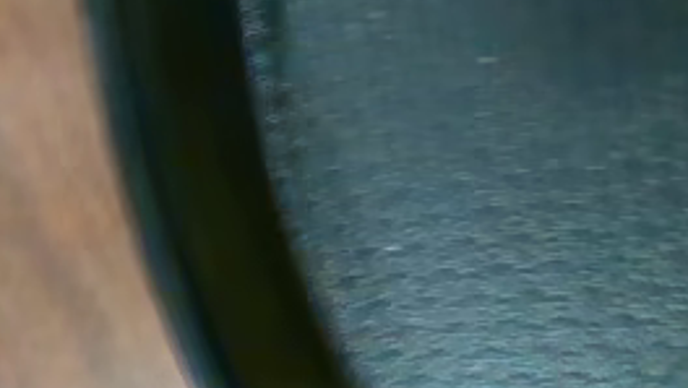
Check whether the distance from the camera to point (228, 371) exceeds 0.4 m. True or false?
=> false
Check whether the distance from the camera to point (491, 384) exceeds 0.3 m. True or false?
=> false
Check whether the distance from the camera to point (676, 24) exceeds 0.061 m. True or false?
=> true
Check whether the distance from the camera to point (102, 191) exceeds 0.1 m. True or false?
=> true
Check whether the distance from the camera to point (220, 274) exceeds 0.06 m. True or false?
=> true
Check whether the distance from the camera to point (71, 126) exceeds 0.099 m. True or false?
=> true
